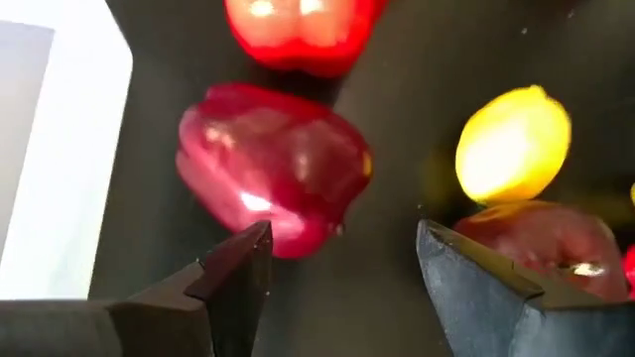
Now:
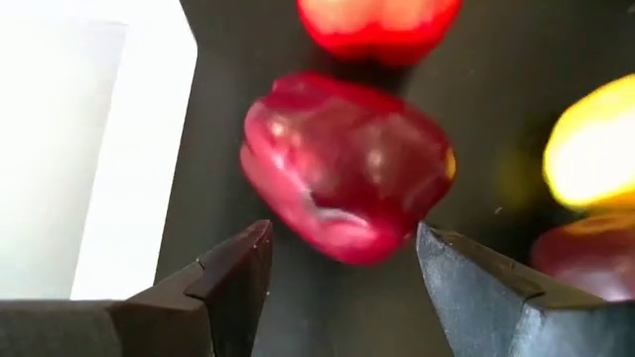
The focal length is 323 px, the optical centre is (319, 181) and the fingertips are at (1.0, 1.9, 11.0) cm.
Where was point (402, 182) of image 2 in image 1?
[326, 180]
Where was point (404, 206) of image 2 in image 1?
[328, 201]
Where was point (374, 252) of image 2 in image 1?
[304, 243]
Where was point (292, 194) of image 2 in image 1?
[225, 194]
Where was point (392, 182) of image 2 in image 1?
[317, 181]
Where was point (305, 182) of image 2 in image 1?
[238, 182]
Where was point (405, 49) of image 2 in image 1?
[326, 64]
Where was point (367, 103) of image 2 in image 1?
[293, 111]
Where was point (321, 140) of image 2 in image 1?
[252, 144]
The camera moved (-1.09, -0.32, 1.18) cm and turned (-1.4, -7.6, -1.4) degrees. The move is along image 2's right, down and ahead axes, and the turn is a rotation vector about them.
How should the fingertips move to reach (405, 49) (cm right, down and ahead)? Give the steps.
In image 1: (326, 64)
Lens distortion: small
Corrected for the turn = (326, 64) rotated by (1.4, 7.6, 1.4) degrees = (373, 54)
Shift in x = 373 - 405 = -32 px
Pixels from centre = 373 - 319 = 54 px
Depth = (focal length * move right - pixels from centre * move ahead) / shift = (323 * (-1.09) - 54 * 1.18) / (-32) = (-352.07 - 63.72) / (-32) = -415.79 / (-32) = 13.0 cm
Right of the camera = (x - centre x) * depth / focal length = (405 - 319) * 13.0 / 323 = 3.5 cm
Down from the camera = (y - centre y) * depth / focal length = (49 - 181) * 13.0 / 323 = -5.3 cm
Offset = (right, down, depth) - fingertips = (3.5, -5.3, 13.0) - (1.0, 1.9, 11.0) = (2.5, -7.2, 2.0) cm
Between the fingers? no
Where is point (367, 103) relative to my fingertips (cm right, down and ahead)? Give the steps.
In image 1: (293, 111)
Lens distortion: small
Corrected for the turn = (293, 111) rotated by (1.4, 7.6, 1.4) degrees = (338, 103)
Shift in x = 338 - 367 = -29 px
Pixels from centre = 338 - 319 = 19 px
Depth = (focal length * move right - pixels from centre * move ahead) / shift = (323 * (-1.09) - 19 * 1.18) / (-29) = (-352.07 - 22.42) / (-29) = -374.49 / (-29) = 12.9 cm
Right of the camera = (x - centre x) * depth / focal length = (367 - 319) * 12.9 / 323 = 1.9 cm
Down from the camera = (y - centre y) * depth / focal length = (103 - 181) * 12.9 / 323 = -3.1 cm
Offset = (right, down, depth) - fingertips = (1.9, -3.1, 12.9) - (1.0, 1.9, 11.0) = (0.9, -5.0, 1.9) cm
Between the fingers? no
